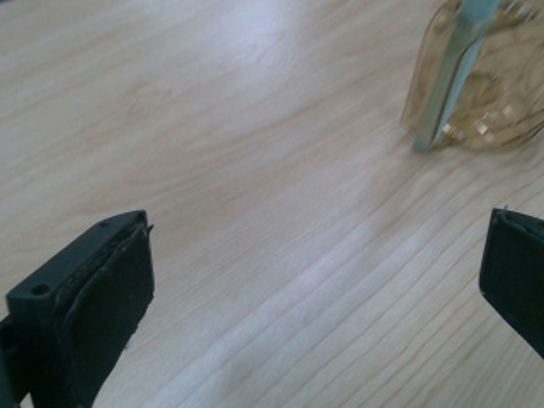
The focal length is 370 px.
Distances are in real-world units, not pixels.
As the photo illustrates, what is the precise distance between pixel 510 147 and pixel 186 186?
0.189m

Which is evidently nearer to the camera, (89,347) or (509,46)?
(89,347)

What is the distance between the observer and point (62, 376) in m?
0.061

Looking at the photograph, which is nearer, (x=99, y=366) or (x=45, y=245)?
(x=99, y=366)

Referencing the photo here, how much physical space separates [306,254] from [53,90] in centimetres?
21.0

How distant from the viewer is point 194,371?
16.0 centimetres

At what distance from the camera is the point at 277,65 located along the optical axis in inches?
10.18

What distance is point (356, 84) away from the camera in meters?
0.246

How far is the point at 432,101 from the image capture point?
168 millimetres

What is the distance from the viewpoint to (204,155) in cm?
22.1

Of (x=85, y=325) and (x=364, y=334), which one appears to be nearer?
(x=85, y=325)

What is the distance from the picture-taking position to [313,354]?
0.162 metres

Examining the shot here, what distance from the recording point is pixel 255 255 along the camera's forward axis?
0.613 feet

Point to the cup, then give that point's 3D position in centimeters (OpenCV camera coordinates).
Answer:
(510, 77), at (15.3, -8.1, 23.3)

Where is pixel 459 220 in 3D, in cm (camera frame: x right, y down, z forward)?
(9.8, 0.8, 19.1)

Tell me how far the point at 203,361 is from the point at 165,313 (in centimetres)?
2.9

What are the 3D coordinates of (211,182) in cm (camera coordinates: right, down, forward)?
(-3.4, -1.2, 21.0)

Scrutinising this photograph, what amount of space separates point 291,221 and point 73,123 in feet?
0.517
